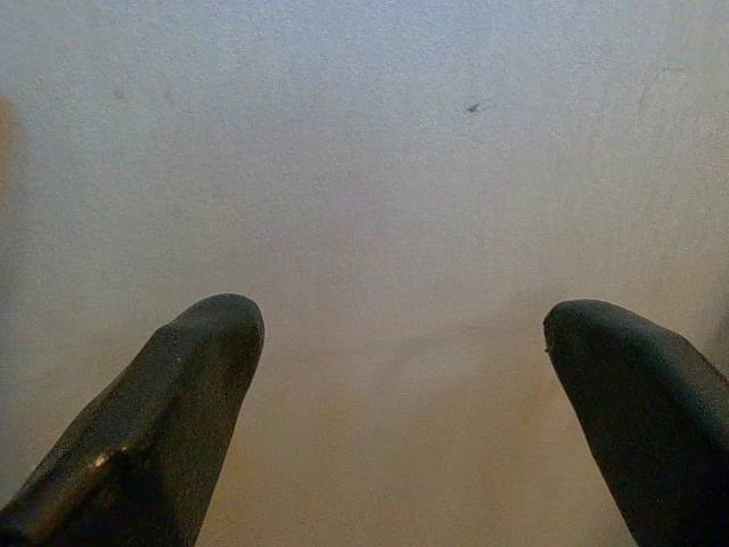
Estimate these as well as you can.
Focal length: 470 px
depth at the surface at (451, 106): 11.0 inches
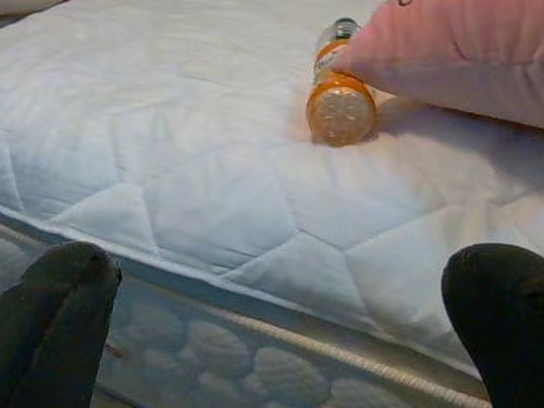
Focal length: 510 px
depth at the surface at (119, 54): 25.7 inches
